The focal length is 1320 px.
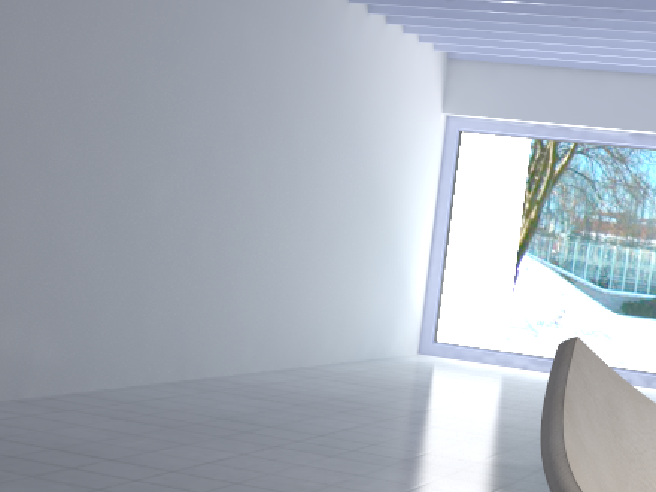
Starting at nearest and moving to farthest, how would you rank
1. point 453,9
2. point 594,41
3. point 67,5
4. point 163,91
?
point 67,5, point 163,91, point 453,9, point 594,41

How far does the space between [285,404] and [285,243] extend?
1.77 m

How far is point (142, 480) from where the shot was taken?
4537mm

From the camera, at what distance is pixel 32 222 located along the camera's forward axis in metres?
6.06

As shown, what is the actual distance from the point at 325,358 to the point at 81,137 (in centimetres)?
337

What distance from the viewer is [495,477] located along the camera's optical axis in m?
5.31

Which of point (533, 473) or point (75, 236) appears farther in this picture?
point (75, 236)

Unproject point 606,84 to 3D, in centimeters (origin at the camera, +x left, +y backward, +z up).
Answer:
(-220, -1035, 128)

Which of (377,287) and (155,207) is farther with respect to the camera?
(377,287)

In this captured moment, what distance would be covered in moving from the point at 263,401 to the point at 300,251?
193 cm

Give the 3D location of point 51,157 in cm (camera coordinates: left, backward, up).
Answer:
(123, -614, 40)

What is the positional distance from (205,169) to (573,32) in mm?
3032

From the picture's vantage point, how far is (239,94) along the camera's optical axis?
25.2 ft

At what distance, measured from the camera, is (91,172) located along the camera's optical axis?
6435 millimetres

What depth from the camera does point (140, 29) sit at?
21.9 feet

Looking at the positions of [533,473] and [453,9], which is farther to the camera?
[453,9]

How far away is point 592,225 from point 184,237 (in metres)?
5.82

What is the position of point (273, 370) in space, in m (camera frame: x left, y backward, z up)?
(0.34, -8.48, -0.79)

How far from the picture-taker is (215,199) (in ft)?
24.8

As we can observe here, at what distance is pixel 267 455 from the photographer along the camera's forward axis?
17.4ft

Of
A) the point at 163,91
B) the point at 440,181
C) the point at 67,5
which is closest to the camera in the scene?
the point at 67,5

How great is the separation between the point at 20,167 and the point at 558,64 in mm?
5638

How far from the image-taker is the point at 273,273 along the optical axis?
834 centimetres
